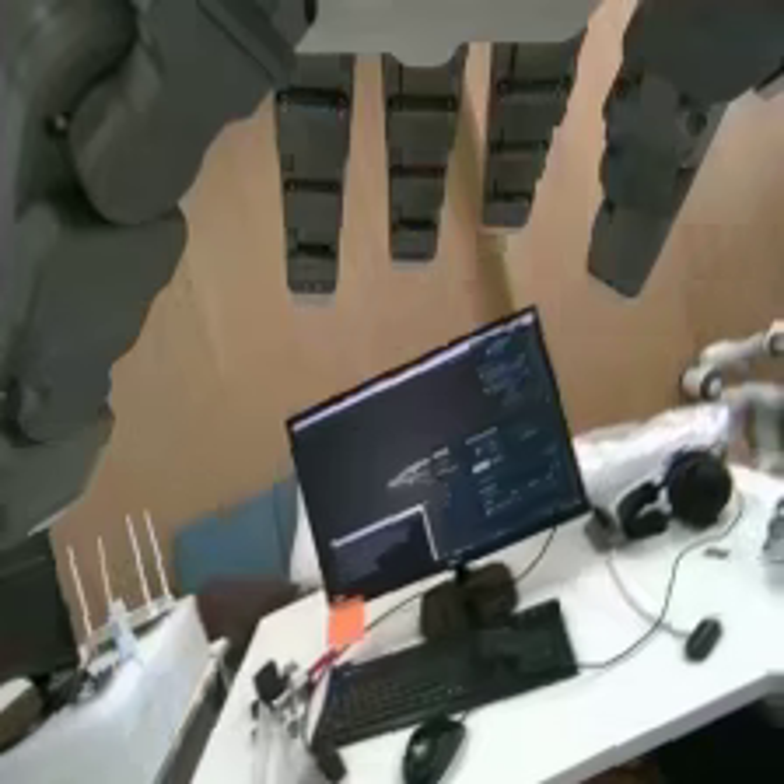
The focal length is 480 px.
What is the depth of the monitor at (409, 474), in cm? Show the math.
True size ≈ 54.0 cm
Endpoints: (308, 519), (561, 408)
Size in the image = √((561 - 308)² + (519 - 408)²) = 276 px
Depth = focal length × true size / size in the image = 480 × 54.0 / 276 = 93.9 cm
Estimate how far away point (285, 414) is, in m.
2.700
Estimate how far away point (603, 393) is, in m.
2.569
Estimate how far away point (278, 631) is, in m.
1.232
